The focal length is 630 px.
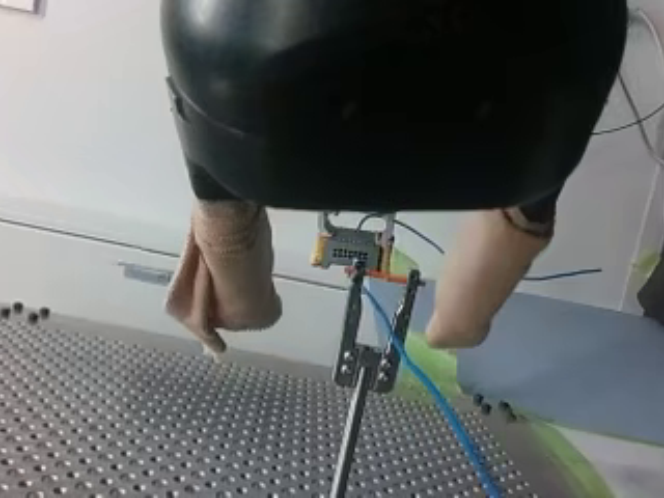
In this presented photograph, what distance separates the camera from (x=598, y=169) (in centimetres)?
138.7

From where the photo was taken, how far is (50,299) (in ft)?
3.752

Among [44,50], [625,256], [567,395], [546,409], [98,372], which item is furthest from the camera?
[625,256]

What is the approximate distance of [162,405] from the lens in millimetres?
508

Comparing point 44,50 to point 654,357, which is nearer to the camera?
point 654,357

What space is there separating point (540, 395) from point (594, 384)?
5.00 inches

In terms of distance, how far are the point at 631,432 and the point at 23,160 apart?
4.055 feet

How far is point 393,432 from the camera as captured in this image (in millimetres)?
562

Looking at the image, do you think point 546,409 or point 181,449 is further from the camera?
point 546,409

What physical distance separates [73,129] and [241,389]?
0.963 m

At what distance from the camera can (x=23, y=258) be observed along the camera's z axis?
3.706 ft

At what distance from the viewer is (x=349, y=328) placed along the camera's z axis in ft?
1.023

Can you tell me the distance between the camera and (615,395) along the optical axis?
823 mm

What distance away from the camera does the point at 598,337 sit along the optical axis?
3.608ft

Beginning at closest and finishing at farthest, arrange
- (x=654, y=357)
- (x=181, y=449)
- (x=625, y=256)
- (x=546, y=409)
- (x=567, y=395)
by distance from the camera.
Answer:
(x=181, y=449) → (x=546, y=409) → (x=567, y=395) → (x=654, y=357) → (x=625, y=256)

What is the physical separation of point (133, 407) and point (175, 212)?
91.9cm

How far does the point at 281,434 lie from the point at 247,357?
0.187 m

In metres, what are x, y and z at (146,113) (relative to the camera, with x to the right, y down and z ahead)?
(-0.396, -0.290, 1.351)

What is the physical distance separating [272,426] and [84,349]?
215 millimetres

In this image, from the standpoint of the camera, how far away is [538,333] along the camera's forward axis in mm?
1048

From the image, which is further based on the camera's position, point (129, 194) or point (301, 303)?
point (129, 194)

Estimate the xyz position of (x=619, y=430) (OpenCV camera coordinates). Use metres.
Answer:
(0.325, 0.206, 0.716)

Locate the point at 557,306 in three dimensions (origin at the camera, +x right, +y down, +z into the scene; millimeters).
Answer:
(451, 115, 1271)
